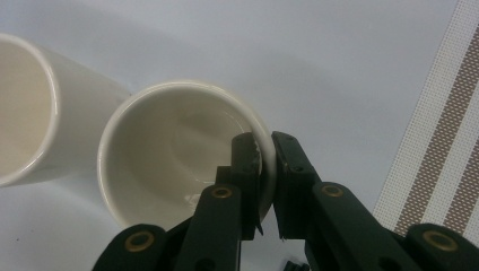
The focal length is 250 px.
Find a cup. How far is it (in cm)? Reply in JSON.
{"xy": [170, 164], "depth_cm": 14.7}
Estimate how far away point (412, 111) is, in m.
0.143
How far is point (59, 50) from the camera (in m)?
0.171
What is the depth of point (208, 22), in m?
0.160
